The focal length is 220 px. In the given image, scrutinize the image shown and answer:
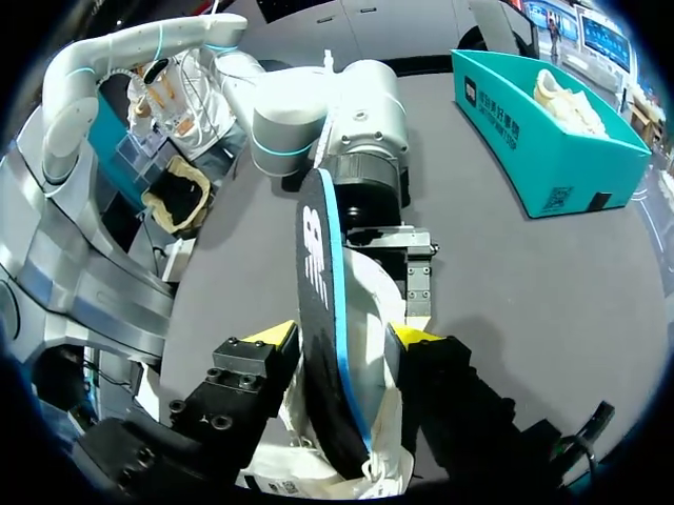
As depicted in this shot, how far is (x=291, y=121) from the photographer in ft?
0.795

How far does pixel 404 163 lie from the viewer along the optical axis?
9.38 inches

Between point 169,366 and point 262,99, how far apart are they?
1.539 ft

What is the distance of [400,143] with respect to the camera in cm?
21.3

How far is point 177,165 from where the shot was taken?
4.954 feet

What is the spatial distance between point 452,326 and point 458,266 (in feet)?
0.228

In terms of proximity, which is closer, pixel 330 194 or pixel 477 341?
pixel 330 194

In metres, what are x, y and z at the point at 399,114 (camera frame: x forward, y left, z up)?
(0.227, -0.069, 0.152)

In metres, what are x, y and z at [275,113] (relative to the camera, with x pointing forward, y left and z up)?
(0.231, 0.081, 0.157)

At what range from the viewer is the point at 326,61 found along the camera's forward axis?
229 millimetres

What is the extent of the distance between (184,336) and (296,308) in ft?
0.781

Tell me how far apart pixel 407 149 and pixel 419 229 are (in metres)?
0.095

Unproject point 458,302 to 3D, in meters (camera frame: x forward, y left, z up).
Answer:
(0.208, -0.124, -0.064)

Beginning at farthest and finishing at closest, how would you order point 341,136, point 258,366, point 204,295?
1. point 204,295
2. point 341,136
3. point 258,366

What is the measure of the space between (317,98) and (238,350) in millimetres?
278

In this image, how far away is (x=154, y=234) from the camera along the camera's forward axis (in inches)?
33.82

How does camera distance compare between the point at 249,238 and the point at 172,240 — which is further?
the point at 172,240

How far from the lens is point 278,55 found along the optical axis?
164.9cm

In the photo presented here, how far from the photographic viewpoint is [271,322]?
266 mm

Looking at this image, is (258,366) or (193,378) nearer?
(258,366)

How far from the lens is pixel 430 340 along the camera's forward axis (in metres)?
0.085

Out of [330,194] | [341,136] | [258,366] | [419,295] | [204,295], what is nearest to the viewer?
[258,366]

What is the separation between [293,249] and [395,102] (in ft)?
0.799
